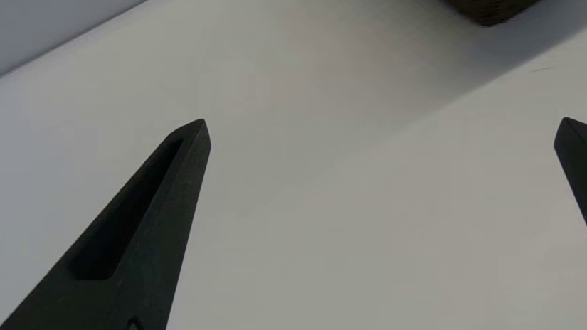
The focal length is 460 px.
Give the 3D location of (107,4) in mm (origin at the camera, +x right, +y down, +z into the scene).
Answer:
(-218, -191, 570)

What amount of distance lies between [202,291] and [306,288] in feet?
0.26

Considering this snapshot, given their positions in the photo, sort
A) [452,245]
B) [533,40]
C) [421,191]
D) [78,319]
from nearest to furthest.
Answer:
[78,319]
[452,245]
[421,191]
[533,40]

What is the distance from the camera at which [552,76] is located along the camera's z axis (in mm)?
324

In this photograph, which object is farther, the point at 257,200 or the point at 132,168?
the point at 132,168

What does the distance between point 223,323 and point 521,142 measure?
0.24 m

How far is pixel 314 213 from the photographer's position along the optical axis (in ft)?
1.12

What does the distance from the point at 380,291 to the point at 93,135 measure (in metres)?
0.33

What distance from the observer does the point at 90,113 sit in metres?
0.50

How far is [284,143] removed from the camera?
0.39 metres

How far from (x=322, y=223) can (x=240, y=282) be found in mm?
72

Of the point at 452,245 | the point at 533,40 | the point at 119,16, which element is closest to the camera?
the point at 452,245

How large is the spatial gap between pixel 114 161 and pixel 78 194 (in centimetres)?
4.2

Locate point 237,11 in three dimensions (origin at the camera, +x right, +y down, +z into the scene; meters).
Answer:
(-0.059, -0.166, 0.504)

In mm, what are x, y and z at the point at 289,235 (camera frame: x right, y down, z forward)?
(-2, 51, 340)

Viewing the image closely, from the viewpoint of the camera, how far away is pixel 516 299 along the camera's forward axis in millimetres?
259

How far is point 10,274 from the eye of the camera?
0.42 meters

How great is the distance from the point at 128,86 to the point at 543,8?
1.341 ft

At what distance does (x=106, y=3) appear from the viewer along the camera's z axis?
568mm

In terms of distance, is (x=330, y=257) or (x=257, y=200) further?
(x=257, y=200)

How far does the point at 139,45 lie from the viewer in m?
0.54

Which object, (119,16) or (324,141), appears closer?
(324,141)

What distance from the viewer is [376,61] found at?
15.56 inches
